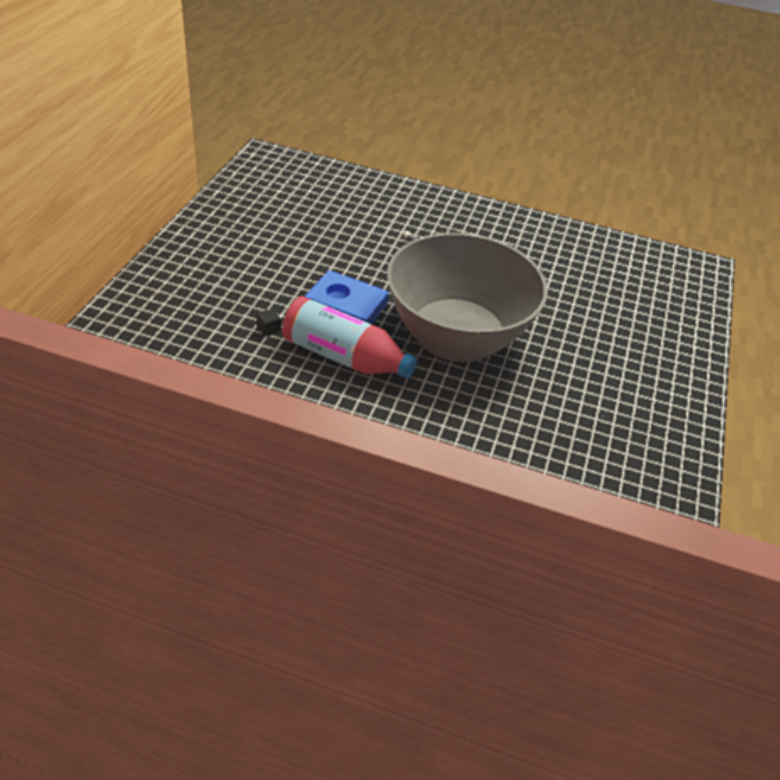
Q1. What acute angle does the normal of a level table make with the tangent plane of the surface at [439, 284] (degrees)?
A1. 32°

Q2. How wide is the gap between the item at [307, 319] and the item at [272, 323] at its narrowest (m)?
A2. 0.019 m

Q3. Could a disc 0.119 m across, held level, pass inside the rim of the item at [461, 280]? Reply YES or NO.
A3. YES

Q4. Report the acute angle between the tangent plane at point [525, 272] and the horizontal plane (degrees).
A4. 74°

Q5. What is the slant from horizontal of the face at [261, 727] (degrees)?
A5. 90°

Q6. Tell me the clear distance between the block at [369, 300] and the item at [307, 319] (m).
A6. 0.026 m

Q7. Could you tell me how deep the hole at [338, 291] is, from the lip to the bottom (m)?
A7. 0.015 m

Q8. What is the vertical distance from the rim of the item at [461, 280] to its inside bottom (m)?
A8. 0.087 m

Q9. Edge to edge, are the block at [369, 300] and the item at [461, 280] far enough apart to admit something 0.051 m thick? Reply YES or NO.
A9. NO

